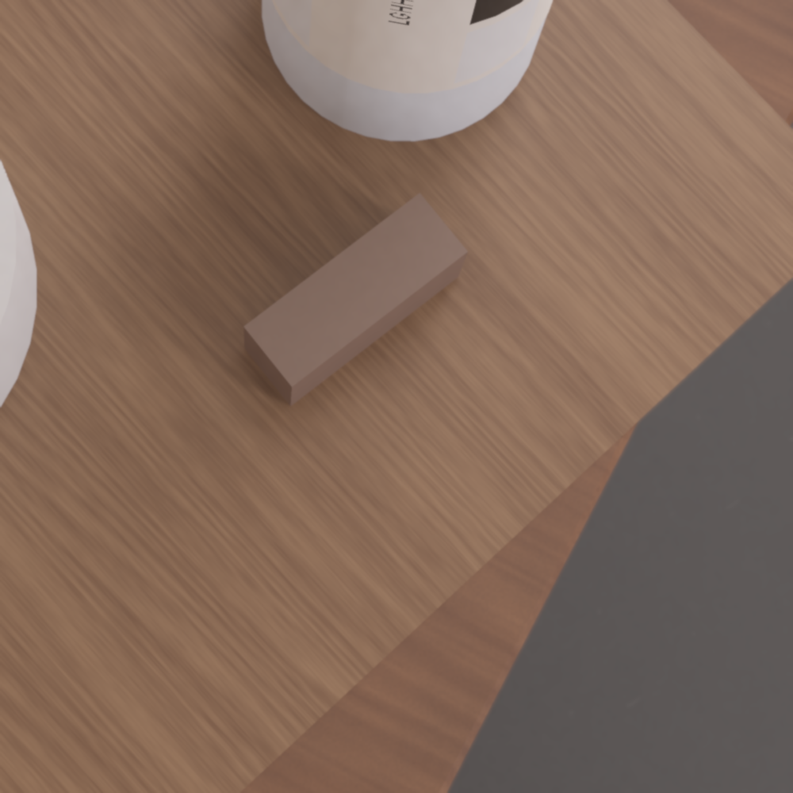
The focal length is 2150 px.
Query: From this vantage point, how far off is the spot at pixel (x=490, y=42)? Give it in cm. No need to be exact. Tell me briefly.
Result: 51 cm.
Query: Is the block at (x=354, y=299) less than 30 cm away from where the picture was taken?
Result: no
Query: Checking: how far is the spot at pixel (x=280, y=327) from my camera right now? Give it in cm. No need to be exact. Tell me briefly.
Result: About 54 cm.
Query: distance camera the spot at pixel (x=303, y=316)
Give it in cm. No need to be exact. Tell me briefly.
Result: Roughly 54 cm.
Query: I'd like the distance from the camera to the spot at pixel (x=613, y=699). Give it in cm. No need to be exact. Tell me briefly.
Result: Looks like 149 cm.
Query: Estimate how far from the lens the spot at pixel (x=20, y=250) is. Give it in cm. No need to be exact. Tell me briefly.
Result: 53 cm from the camera.
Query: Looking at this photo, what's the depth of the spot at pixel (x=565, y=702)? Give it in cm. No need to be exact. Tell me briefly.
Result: Close to 148 cm.
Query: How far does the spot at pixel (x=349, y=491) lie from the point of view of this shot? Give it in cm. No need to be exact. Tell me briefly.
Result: About 56 cm from the camera.
